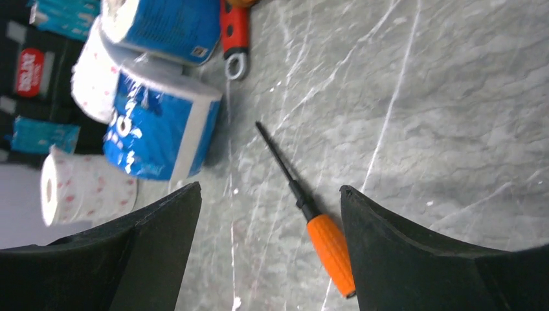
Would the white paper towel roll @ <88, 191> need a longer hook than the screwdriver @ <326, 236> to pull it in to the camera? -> yes
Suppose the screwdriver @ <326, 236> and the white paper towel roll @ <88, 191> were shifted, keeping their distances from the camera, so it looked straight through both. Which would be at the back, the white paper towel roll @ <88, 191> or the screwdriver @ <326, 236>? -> the white paper towel roll
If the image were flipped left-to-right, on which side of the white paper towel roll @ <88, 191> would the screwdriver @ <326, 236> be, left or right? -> left
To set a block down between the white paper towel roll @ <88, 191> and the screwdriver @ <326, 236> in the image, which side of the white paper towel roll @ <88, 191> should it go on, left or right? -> right
